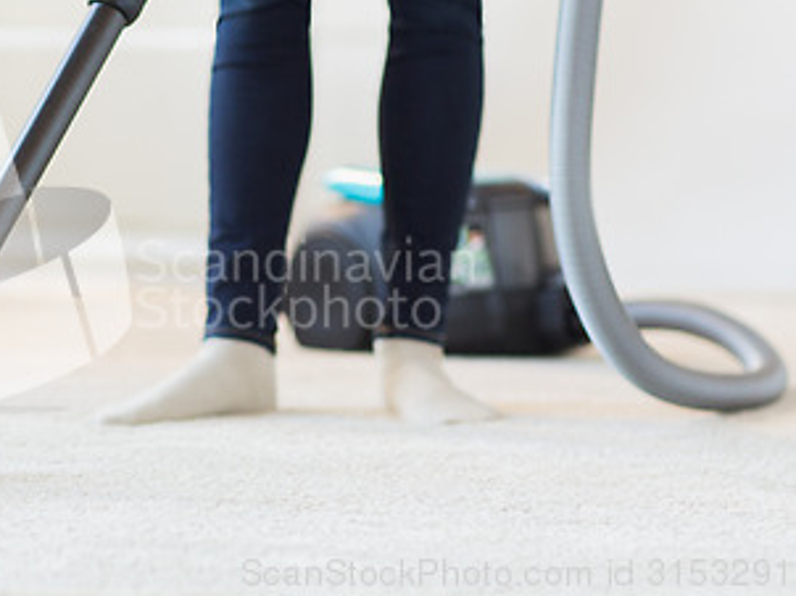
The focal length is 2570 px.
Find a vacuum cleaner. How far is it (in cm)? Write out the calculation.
Location: (478, 286)
Edge pixels: (288, 265), (562, 278)
Size in pixels = sqrt((562 - 288)^2 + (278 - 265)^2) = 274 px
Real size: about 36.4 cm
Depth = focal length * real size / size in pixels = 2570 * 36.4 / 274 = 341.4 cm
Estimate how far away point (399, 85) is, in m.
2.717
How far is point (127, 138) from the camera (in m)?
4.622
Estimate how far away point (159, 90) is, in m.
4.577
